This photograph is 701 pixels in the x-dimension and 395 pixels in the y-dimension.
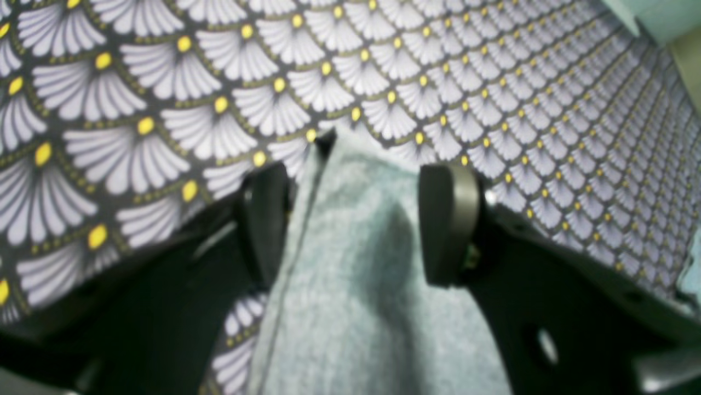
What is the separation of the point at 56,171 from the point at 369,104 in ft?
0.403

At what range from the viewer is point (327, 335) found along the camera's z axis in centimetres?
11.4

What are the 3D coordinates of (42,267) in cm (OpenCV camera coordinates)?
(-8.9, 1.9, 8.3)

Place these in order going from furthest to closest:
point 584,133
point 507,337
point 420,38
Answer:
1. point 584,133
2. point 420,38
3. point 507,337

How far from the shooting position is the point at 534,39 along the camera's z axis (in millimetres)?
254

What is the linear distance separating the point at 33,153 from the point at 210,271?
0.070 metres

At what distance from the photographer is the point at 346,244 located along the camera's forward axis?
124 millimetres

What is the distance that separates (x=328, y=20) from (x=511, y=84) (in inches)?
5.73

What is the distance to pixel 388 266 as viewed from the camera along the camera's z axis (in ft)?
0.430

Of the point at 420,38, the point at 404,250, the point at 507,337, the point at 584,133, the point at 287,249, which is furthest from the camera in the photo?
the point at 584,133

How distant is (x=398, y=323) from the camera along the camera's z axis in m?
0.128

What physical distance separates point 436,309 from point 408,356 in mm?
25

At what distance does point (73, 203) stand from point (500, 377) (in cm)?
18.9

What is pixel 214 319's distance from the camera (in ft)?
0.263

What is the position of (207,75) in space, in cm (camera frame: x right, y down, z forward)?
(-5.9, -5.0, 11.8)

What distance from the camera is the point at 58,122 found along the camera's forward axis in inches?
3.67

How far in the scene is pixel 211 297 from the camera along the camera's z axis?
0.256 feet

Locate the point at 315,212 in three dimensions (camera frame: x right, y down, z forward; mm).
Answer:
(-16, 5, 121)

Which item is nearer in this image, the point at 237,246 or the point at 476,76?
the point at 237,246

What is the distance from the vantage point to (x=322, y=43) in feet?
0.488

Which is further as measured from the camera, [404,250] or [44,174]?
[404,250]

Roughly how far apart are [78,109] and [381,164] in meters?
0.111

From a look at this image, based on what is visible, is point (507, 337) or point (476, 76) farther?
point (476, 76)
